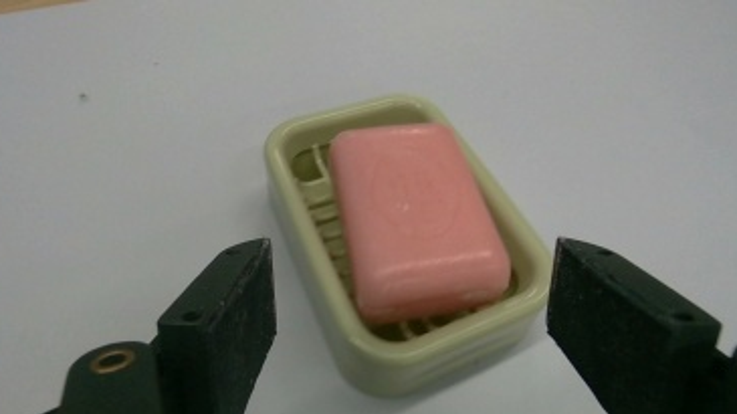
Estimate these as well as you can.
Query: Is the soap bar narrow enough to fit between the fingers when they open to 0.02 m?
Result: Nope.
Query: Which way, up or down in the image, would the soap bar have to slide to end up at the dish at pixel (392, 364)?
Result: down
